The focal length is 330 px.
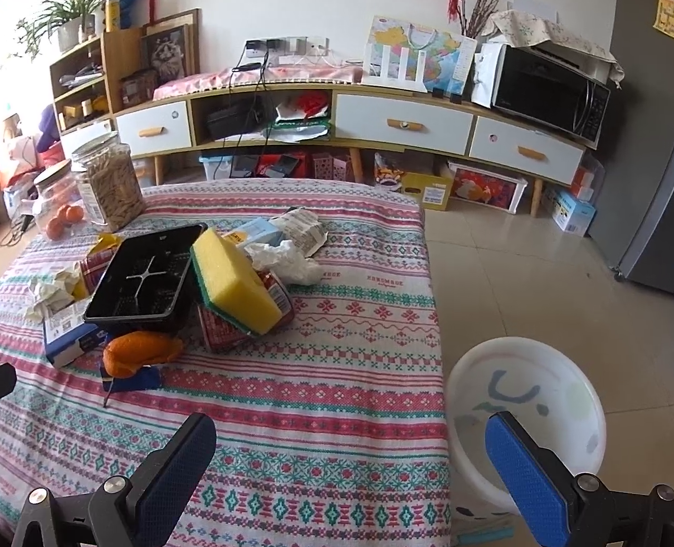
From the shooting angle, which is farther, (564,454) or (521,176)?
(521,176)

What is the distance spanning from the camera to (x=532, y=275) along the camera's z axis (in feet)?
2.93

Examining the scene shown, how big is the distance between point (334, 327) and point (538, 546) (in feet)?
1.78

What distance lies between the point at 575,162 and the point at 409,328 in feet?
3.94

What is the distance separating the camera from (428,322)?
314 mm

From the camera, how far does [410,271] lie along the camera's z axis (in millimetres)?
375

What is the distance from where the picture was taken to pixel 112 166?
38.5cm

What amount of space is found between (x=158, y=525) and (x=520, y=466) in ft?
0.34

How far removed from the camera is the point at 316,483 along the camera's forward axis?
18.7cm

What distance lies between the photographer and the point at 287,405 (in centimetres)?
23.6

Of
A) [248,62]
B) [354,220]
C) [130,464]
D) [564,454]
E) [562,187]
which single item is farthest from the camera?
[562,187]

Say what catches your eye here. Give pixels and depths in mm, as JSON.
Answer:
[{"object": "long cabinet", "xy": [402, 121], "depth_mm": 1013}, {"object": "yellow-green sponge", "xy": [236, 281], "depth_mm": 210}, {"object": "black plastic tray", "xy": [144, 279], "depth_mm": 267}, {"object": "white bin", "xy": [526, 410], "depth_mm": 340}]

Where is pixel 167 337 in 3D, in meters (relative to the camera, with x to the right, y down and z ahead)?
(-0.145, 0.049, 0.245)

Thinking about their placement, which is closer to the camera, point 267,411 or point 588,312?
point 267,411

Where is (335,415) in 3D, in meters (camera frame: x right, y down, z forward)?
(-0.001, 0.107, 0.229)

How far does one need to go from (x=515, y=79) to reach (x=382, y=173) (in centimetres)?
58.4

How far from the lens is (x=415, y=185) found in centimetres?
109.0

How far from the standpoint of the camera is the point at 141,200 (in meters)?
0.46
